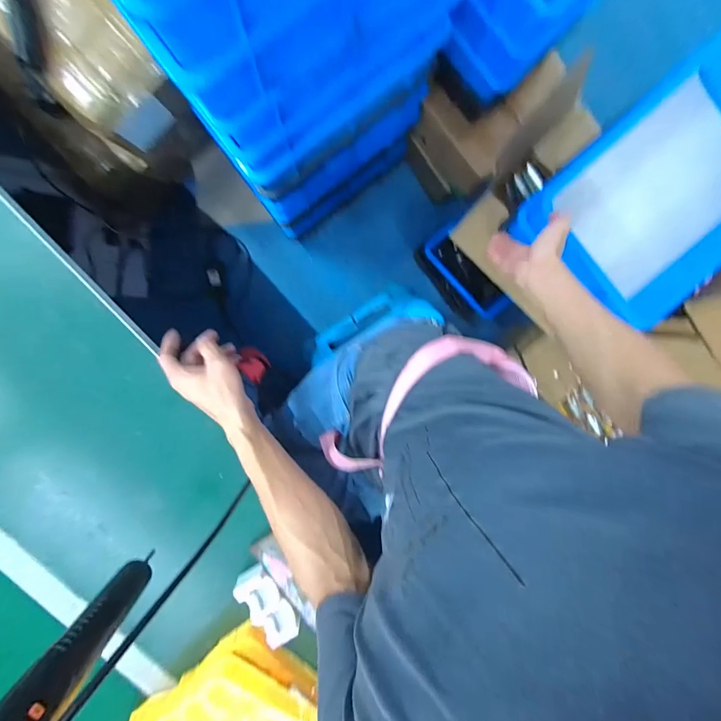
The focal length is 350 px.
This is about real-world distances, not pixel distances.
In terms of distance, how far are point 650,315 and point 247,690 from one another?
79.5 centimetres

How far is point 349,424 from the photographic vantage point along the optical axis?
0.532 m

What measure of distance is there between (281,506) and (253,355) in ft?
2.165

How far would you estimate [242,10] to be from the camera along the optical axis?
0.996 ft

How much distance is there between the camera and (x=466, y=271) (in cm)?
102.5

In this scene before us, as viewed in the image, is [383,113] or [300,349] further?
[300,349]

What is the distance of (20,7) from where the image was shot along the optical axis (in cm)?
60.6

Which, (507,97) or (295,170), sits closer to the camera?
(295,170)

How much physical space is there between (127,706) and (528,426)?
73.6 centimetres

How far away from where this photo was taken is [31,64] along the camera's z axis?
60.9 centimetres

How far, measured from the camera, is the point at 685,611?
0.126m

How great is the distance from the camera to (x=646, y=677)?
12.5 cm

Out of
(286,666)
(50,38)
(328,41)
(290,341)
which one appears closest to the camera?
(328,41)

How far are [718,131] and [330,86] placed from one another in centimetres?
61.4

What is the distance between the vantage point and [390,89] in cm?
63.3

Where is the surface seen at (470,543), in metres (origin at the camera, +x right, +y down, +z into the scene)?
(0.060, 0.099, 0.190)

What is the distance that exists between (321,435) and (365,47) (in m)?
0.544

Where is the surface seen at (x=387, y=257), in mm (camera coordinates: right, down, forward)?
(90, -345, 1173)

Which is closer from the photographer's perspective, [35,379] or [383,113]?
[35,379]

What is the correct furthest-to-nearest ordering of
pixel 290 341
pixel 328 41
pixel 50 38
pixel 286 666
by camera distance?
pixel 290 341
pixel 50 38
pixel 286 666
pixel 328 41

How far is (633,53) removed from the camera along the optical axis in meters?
1.519

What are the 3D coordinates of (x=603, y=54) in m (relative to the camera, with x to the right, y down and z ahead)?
(1.107, -1.397, 1.603)

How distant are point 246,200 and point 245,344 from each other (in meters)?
0.465
